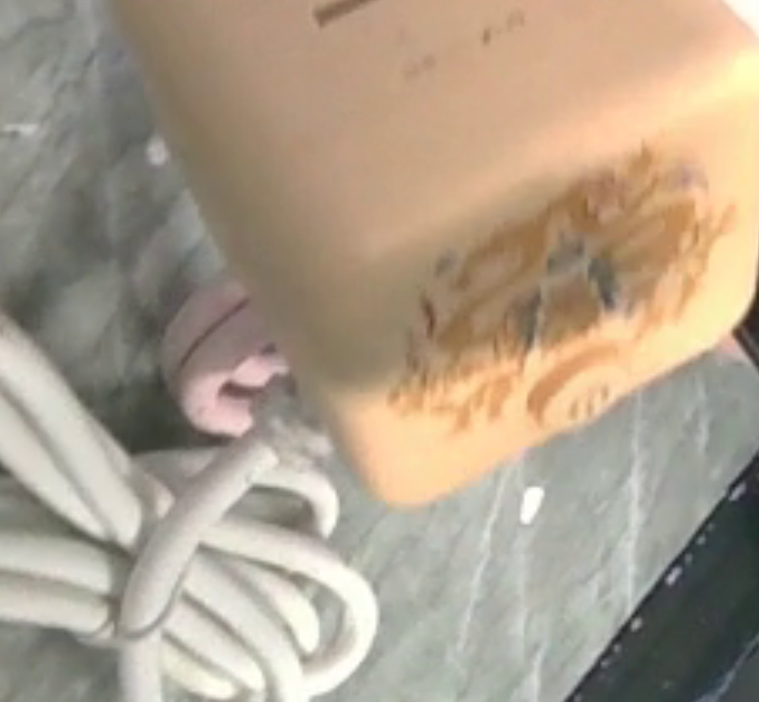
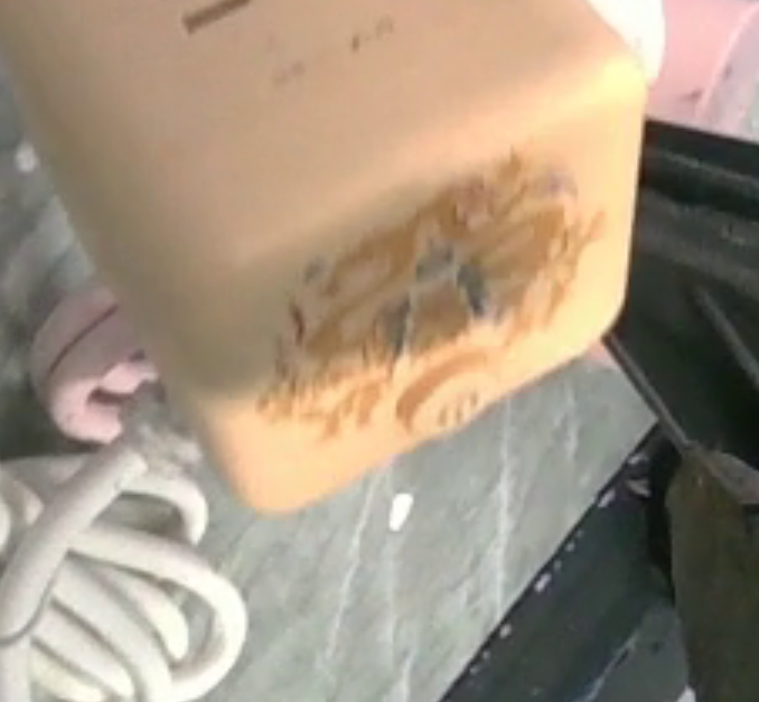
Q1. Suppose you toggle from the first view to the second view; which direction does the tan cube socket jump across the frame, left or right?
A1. left

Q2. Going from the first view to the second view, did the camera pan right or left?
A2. right

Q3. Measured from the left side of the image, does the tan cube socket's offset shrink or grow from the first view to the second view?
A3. shrink

